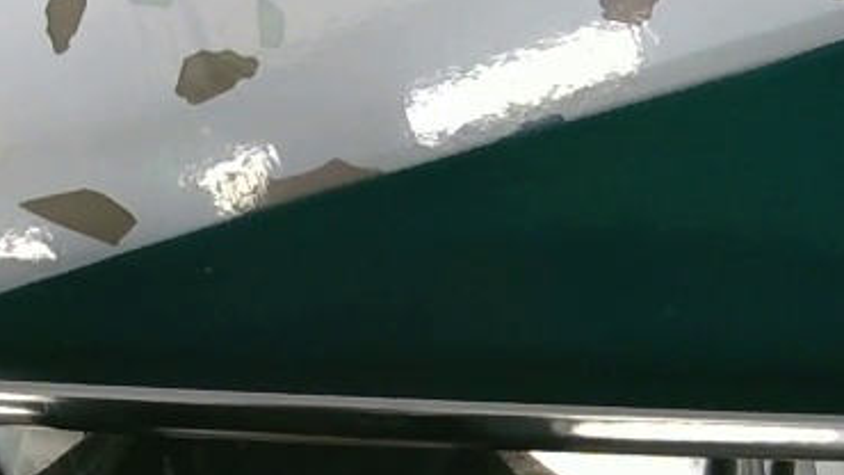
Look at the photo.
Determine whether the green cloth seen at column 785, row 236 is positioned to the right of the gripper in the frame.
Yes
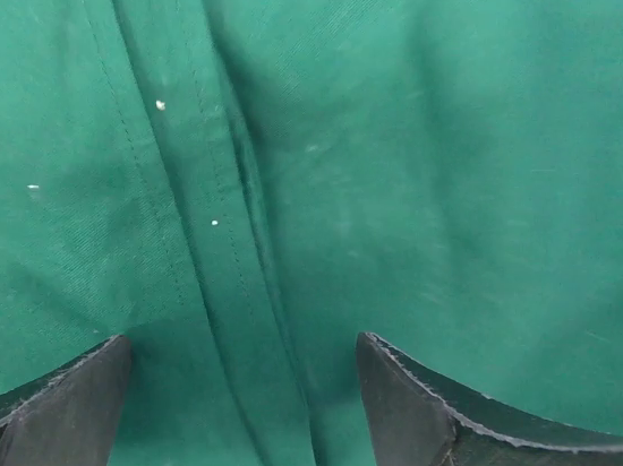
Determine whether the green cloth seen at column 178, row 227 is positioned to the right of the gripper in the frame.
No
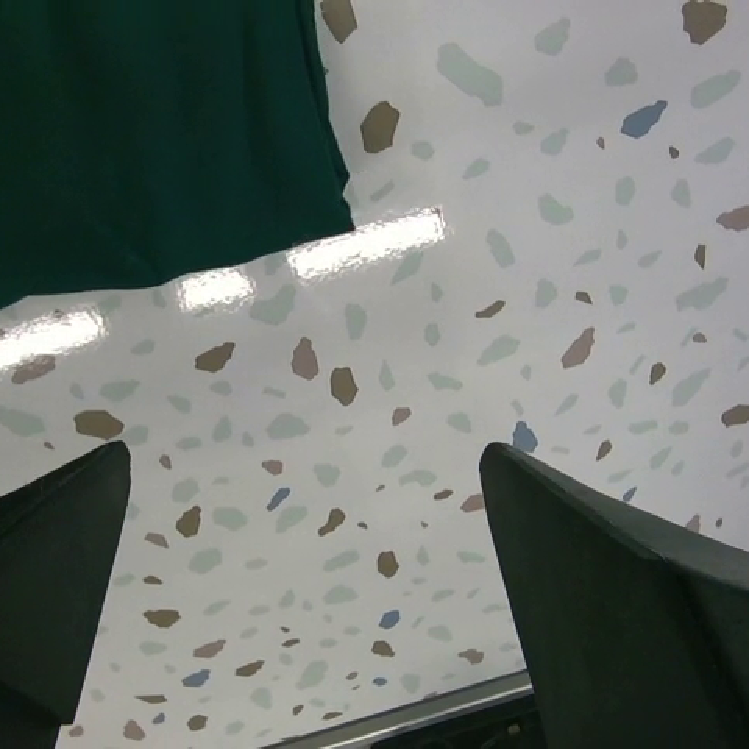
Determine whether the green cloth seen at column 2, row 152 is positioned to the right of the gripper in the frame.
No
